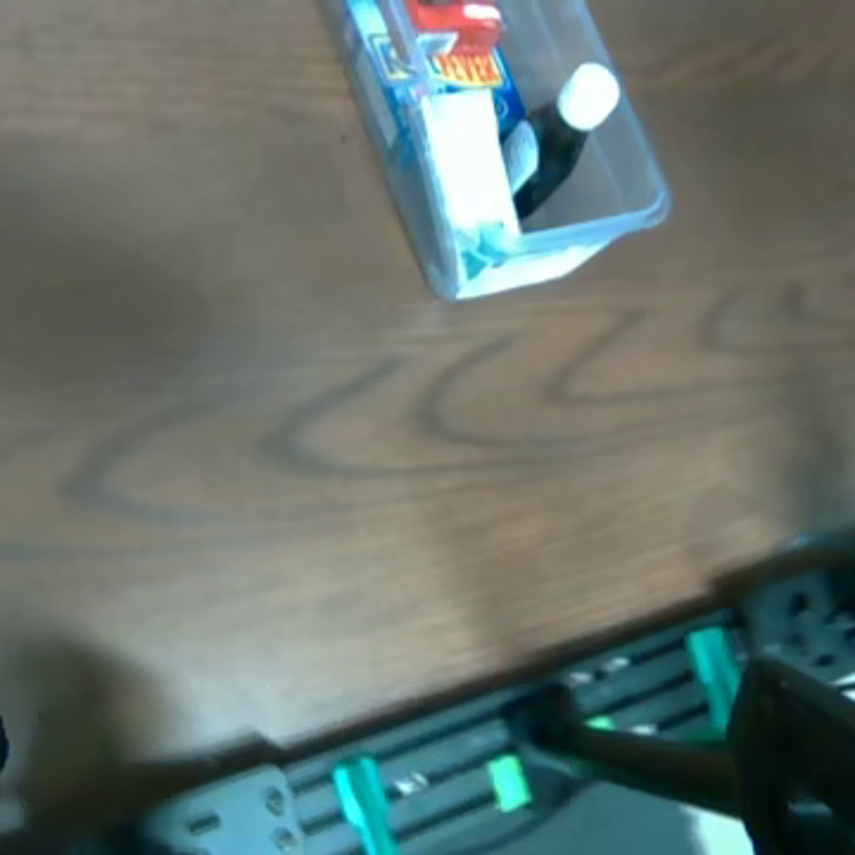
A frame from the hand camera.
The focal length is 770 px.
From this photo, how wide is the bottle, in m? Roughly is fine. Answer: 0.04 meters
real length of the bottle, in m? Roughly is fine. Answer: 0.08 meters
What's the distance from my viewpoint to the container, in m? Roughly is fine. Answer: 0.44 meters
